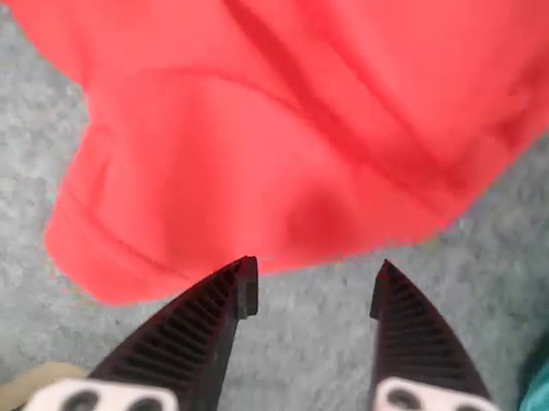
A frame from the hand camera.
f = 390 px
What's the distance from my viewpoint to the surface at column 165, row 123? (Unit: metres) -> 0.138
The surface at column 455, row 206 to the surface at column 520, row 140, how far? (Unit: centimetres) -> 3.3
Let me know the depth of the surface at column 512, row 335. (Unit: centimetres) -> 17.6
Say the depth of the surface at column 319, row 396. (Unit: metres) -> 0.187
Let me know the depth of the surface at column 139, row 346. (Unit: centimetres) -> 8.8
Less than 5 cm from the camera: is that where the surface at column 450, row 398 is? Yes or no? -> No.
